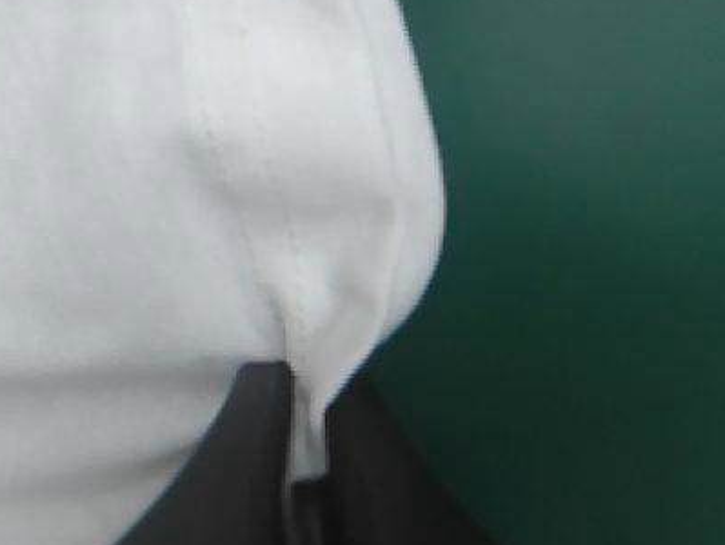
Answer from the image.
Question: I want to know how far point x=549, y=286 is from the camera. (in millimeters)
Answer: The camera is 123 mm from point x=549, y=286.

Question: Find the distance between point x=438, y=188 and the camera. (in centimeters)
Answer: Approximately 11.5 cm.

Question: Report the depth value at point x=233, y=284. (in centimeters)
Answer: Depth: 11.8 cm.

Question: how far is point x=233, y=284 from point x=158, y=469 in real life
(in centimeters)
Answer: approx 2.9 cm

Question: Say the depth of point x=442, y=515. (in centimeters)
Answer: Maybe 8.5 cm.

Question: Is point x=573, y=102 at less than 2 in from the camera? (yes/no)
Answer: no

